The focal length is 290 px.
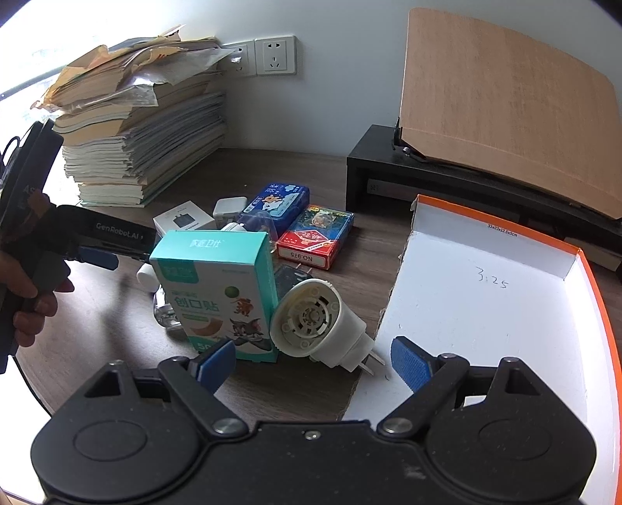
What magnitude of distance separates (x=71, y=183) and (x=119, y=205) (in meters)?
0.348

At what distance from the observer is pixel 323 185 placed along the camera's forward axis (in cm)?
43.7

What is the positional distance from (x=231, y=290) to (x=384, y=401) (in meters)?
0.129

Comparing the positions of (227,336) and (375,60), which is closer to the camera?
(227,336)

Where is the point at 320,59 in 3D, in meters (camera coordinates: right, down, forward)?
(0.014, -0.392, 0.430)

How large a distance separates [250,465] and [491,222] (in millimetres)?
355

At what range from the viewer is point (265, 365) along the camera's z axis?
8.30 inches

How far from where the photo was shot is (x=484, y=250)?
30.6 cm

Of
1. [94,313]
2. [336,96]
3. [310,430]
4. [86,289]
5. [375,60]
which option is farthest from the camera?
[336,96]

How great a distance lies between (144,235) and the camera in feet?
0.611

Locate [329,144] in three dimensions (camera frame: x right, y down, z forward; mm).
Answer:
(34, -253, 538)

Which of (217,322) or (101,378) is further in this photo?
(217,322)

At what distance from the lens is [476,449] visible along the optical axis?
43 mm

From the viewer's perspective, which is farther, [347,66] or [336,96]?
[336,96]

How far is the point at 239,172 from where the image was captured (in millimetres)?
488

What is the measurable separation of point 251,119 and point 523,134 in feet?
1.694

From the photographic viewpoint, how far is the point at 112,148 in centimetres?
33.4

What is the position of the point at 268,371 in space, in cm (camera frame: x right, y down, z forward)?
(-3.3, 7.5, 20.7)

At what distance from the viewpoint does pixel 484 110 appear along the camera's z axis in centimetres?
29.1

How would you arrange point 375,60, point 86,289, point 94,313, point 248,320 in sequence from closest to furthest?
point 248,320 → point 94,313 → point 86,289 → point 375,60

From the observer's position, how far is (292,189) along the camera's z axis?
1.166ft

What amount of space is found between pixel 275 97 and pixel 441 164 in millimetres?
373

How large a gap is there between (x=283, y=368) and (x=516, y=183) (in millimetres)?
348
